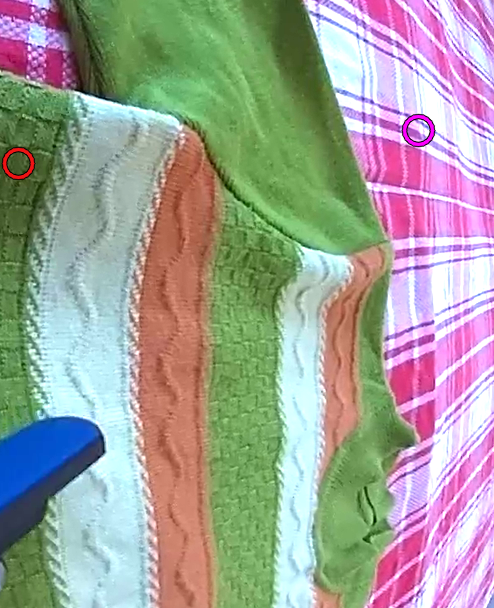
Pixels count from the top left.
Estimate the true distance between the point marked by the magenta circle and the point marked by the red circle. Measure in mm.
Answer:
They're about 340 millimetres apart.
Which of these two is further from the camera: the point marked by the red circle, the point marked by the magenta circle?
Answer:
That's the point marked by the magenta circle.
